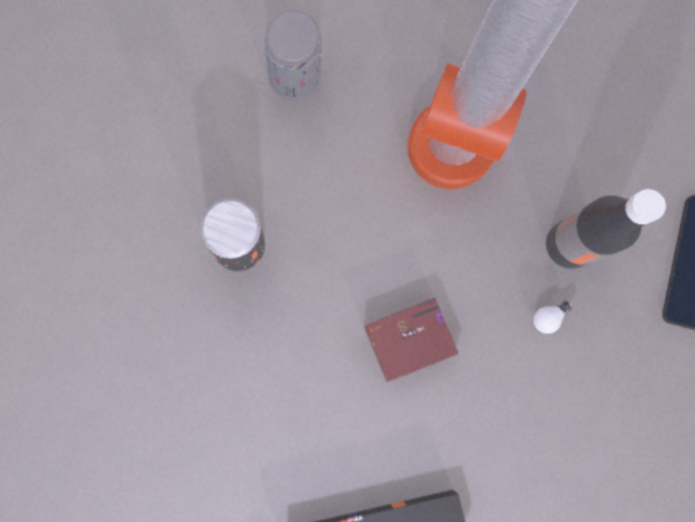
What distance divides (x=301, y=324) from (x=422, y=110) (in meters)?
0.308

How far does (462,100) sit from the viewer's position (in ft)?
2.792

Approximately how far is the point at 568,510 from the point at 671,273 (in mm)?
305

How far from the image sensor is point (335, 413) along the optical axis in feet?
3.277

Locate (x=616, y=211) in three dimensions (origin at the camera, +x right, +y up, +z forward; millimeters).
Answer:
(263, 49, 854)

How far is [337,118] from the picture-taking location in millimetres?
1050

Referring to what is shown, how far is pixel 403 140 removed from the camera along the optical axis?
1050mm

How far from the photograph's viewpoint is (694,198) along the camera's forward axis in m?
1.049

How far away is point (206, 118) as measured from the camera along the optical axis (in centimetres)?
104.1

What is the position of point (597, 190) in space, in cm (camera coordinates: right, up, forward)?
(30.2, 8.6, 105.3)

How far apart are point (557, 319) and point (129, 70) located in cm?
60.9

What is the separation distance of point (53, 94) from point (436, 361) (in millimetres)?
581

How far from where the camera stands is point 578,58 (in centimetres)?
107.6

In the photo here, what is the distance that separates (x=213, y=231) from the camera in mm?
899
